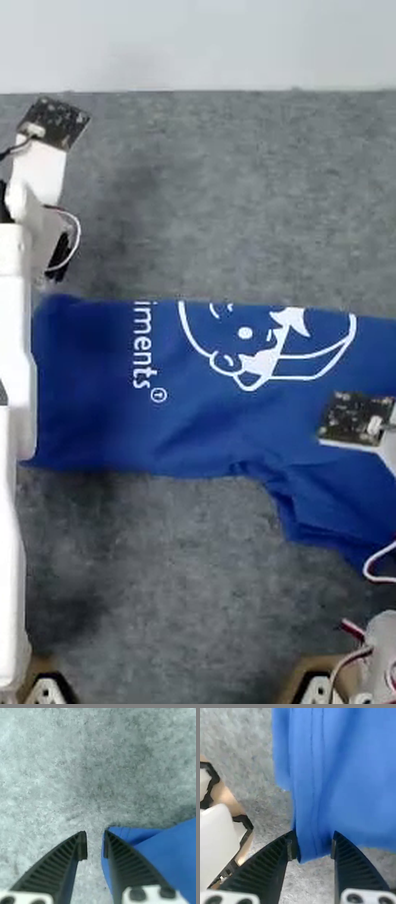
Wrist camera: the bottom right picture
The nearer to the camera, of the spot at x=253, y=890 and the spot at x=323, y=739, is the spot at x=253, y=890.
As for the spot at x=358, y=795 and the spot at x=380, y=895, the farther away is the spot at x=358, y=795.
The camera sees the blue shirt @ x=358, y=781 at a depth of 12.8 cm.
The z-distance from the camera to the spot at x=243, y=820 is 17.2 cm.
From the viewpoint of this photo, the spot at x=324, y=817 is 13.8 cm away.
